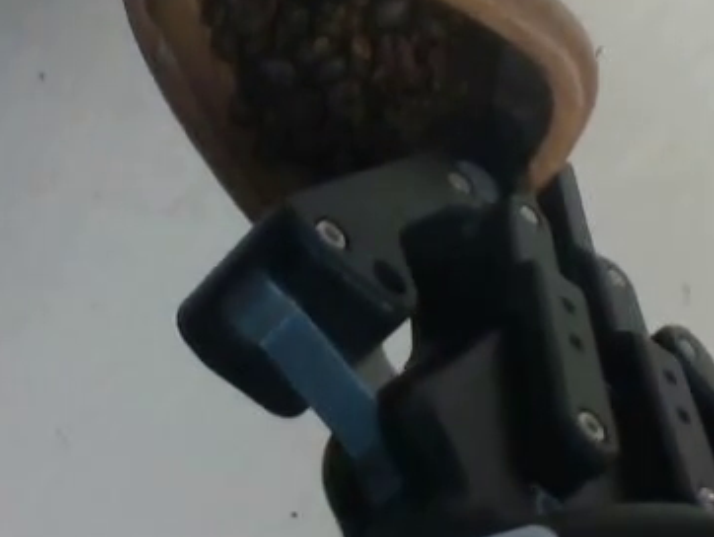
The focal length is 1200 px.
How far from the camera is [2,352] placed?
453mm

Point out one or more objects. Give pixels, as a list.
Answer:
- coffee beans [344,46]

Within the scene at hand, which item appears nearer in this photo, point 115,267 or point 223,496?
point 115,267

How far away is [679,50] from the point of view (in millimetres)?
422

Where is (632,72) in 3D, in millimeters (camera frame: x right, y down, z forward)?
(95, -68, 424)

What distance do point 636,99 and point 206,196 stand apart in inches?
6.14

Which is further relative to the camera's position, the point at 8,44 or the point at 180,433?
the point at 180,433

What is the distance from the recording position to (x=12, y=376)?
1.519 ft

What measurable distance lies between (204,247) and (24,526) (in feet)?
0.574

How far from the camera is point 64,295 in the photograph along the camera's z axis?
440mm

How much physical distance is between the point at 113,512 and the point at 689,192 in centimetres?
28.1

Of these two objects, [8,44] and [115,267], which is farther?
[115,267]

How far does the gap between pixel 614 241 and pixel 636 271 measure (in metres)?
0.022

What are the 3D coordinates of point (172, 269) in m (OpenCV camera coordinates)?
(-0.068, 0.000, 0.442)

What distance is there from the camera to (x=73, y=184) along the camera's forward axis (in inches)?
16.07

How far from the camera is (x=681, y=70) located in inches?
16.85

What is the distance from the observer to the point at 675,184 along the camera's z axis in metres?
0.464

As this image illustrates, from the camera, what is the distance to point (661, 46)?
1.377 feet
